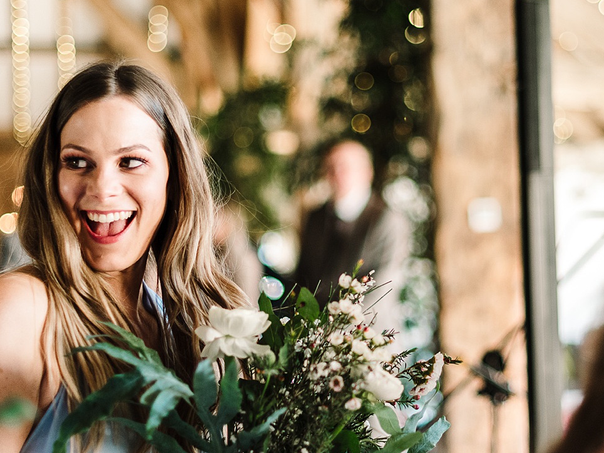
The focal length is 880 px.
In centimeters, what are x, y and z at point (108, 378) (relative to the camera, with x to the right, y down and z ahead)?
(-26, 20, 119)

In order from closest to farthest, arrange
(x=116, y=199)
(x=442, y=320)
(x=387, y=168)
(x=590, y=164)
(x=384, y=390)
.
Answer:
(x=384, y=390) < (x=116, y=199) < (x=442, y=320) < (x=387, y=168) < (x=590, y=164)

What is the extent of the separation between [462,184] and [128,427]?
2.62m

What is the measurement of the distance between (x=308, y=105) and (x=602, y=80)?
15.3 ft

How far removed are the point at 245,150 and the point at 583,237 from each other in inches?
148

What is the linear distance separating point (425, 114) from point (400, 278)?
74 cm

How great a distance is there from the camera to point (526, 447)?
357cm

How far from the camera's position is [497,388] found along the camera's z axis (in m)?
2.02

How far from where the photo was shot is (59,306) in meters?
1.28

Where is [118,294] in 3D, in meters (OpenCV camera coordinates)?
(-0.29, 0.11, 1.43)

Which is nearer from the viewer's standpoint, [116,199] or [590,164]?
[116,199]

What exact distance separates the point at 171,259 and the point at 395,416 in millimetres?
487

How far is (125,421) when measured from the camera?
1.07m

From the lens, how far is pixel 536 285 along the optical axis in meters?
2.02

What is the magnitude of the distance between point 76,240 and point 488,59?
8.75 feet

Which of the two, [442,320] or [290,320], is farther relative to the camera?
[442,320]

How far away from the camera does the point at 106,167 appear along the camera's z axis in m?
1.34

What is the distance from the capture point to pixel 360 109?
4.42 metres

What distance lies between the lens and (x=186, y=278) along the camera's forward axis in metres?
1.46

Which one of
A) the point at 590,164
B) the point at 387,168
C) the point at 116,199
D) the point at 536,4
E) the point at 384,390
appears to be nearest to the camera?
the point at 384,390

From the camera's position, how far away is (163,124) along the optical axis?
1427 millimetres

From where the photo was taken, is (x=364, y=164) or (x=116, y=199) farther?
(x=364, y=164)

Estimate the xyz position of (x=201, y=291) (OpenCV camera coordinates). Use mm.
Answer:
(-167, 109, 1481)
